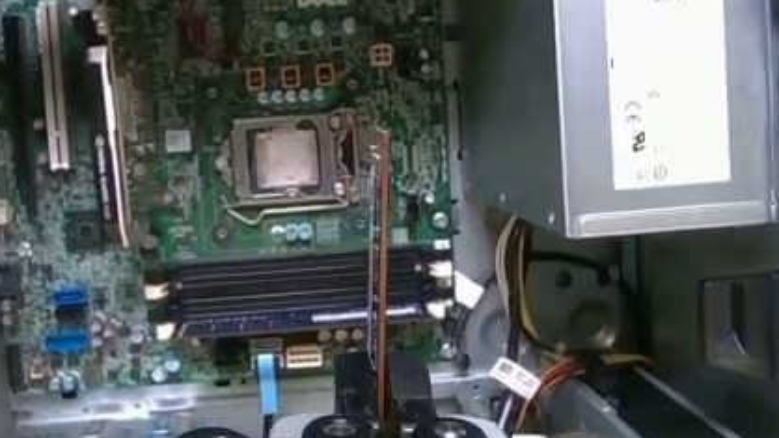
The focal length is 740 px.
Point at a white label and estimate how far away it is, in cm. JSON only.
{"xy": [666, 32], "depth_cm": 25.7}
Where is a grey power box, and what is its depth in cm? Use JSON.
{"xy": [621, 90], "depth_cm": 25.8}
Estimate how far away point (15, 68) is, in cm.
38.1
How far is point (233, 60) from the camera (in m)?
0.392
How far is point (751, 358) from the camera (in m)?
0.266
